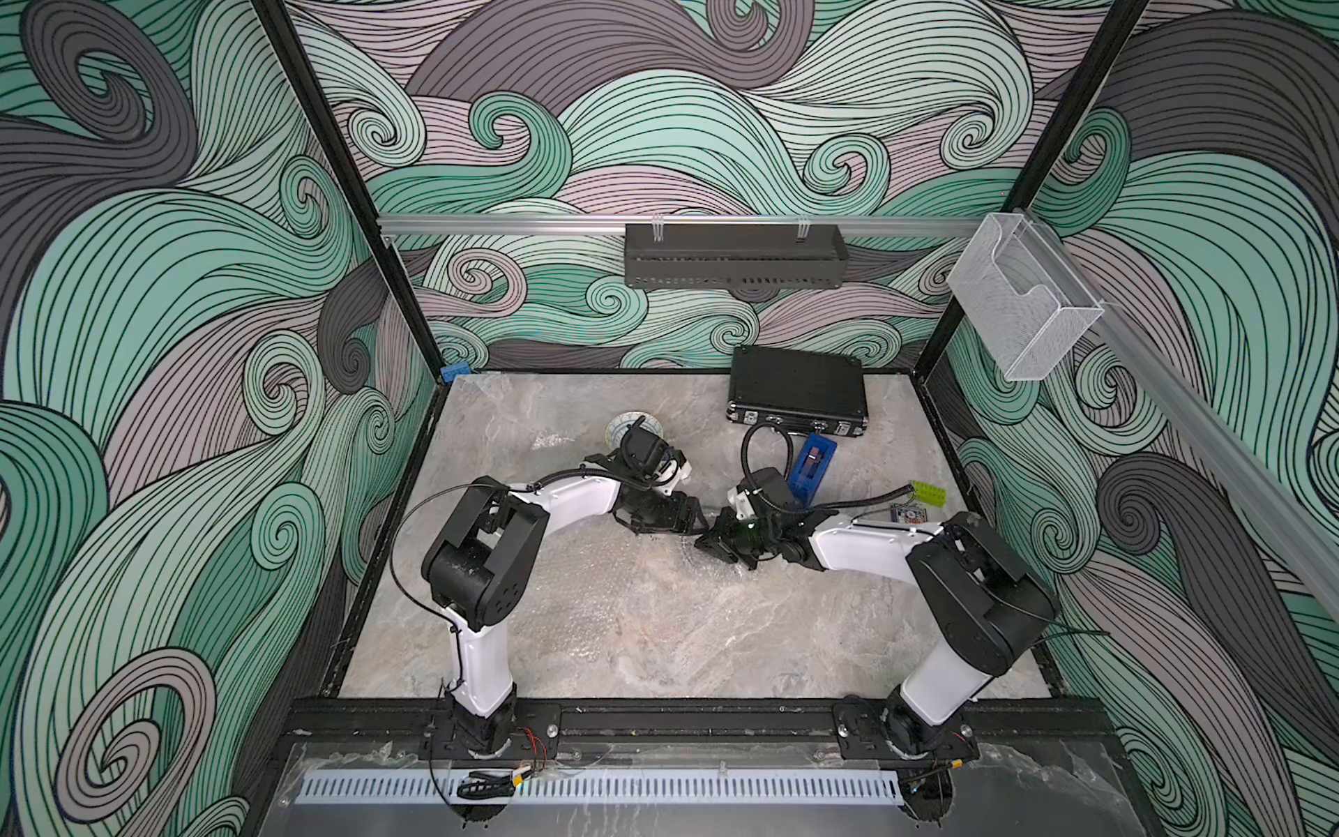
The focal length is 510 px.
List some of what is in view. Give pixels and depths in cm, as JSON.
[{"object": "white slotted cable duct", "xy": [312, 787], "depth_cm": 70.8}, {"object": "black base rail", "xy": [1083, 718], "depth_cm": 76.8}, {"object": "black hard case", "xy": [763, 381], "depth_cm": 116.2}, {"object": "blue corner clip", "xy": [448, 374], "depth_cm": 124.4}]
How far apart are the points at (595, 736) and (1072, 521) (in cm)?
83.7
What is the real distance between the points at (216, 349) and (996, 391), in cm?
130.0
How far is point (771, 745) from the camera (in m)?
0.739
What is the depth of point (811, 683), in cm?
79.6
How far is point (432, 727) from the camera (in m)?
0.745
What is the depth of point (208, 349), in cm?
63.7
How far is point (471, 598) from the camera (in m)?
0.494
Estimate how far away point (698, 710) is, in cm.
78.0
